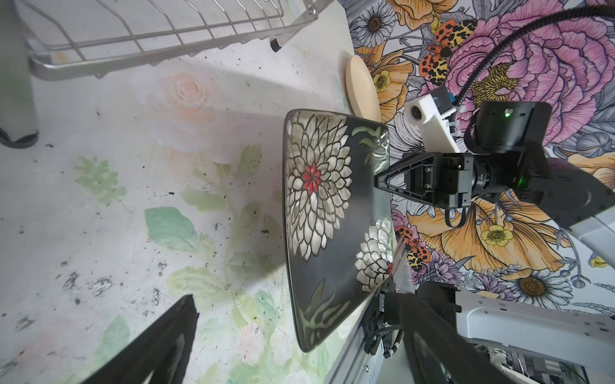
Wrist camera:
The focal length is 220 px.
Which direction, left or right, aligns the end effector with the plate near column 319, row 199? Reply in plain English.
=> right
Camera-to-plate near column 319, row 199 range? Reply in plain English.
=> Estimated at 0.20 m.
